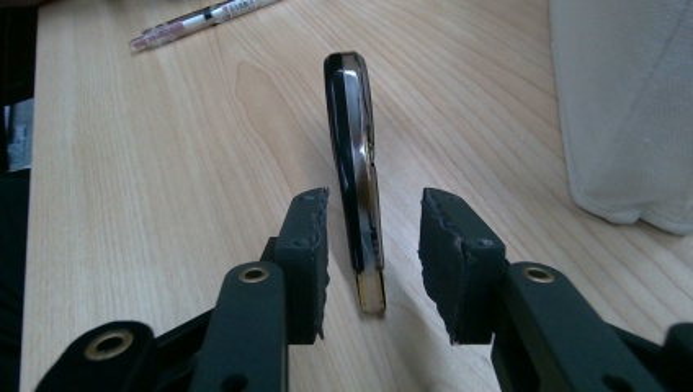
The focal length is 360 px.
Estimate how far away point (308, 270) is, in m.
0.072
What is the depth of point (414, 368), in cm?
11.5
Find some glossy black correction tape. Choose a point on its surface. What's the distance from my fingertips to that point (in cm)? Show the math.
Where the fingertips would meet: pixel (373, 216), depth ≈ 11.2 cm
Glossy black correction tape: pixel (347, 92), depth ≈ 10.3 cm
Ahead = object depth − fingertip depth = 10.3 − 11.2 = -0.9 cm
Right of the fingertips ≈ -0.8 cm
Down from the fingertips ≈ -3.6 cm
Distance = √(ahead² + right² + down²) = √((-0.9)² + (-0.8)² + (-3.6)²) = 3.8 cm
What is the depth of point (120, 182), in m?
0.176
